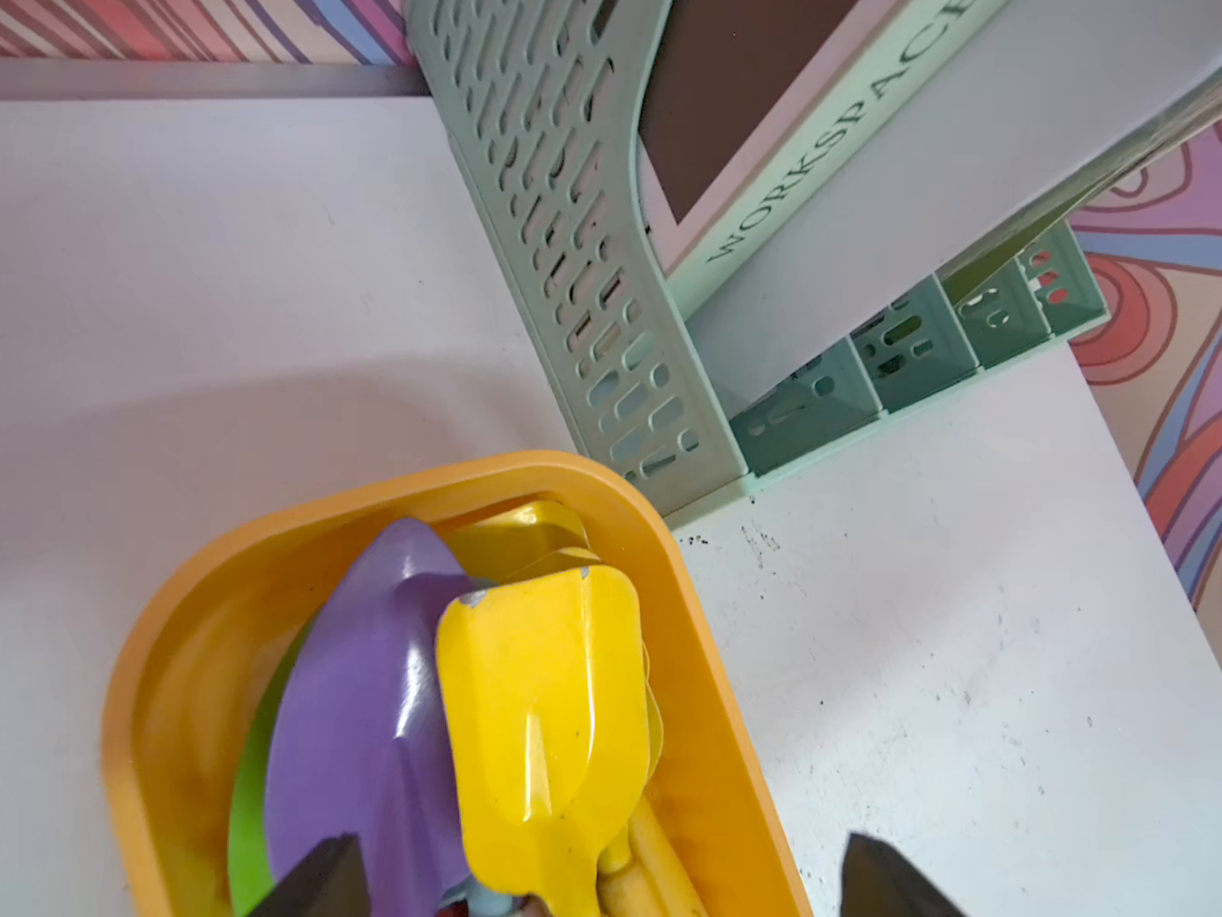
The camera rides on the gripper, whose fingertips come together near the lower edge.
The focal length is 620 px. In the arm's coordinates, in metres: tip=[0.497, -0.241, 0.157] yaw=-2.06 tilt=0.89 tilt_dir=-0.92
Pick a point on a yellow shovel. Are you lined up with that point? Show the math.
Yellow shovel: pixel (542, 710)
Spot straight below the gripper: (440, 814)
Offset right in the image ~ 0.024 m
Offset up in the image ~ 0.027 m
Image right, in the arm's axes = (cos(yaw), sin(yaw)) = (cos(-2.06), sin(-2.06)) = (-0.470, -0.883)
Image up, in the arm's axes = (-sin(yaw), cos(yaw)) = (0.883, -0.470)
Move = offset right * image right + offset up * image up = 0.024 * (-0.470, -0.883) + 0.027 * (0.883, -0.470) = (0.013, -0.034) m
Goal = tip + move = (0.497, -0.241) + (0.013, -0.034) = (0.510, -0.275) m
Length of the move = sqrt(0.013**2 + (-0.034)**2) = 0.036 m
Lined up (within 0.02 m)? 0.036 >= 0.02, so no
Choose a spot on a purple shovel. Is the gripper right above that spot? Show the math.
Purple shovel: pixel (369, 710)
Spot straight below the gripper: (440, 814)
Offset right in the image ~ -0.023 m
Offset up in the image ~ 0.026 m
Image right, in the arm's axes = (cos(yaw), sin(yaw)) = (cos(-2.06), sin(-2.06)) = (-0.470, -0.883)
Image up, in the arm's axes = (-sin(yaw), cos(yaw)) = (0.883, -0.470)
Move = offset right * image right + offset up * image up = -0.023 * (-0.470, -0.883) + 0.026 * (0.883, -0.470) = (0.034, 0.008) m
Goal = tip + move = (0.497, -0.241) + (0.034, 0.008) = (0.531, -0.233) m
Length of the move = sqrt(0.034**2 + 0.008**2) = 0.035 m
Lined up (within 0.02 m)? 0.035 >= 0.02, so no
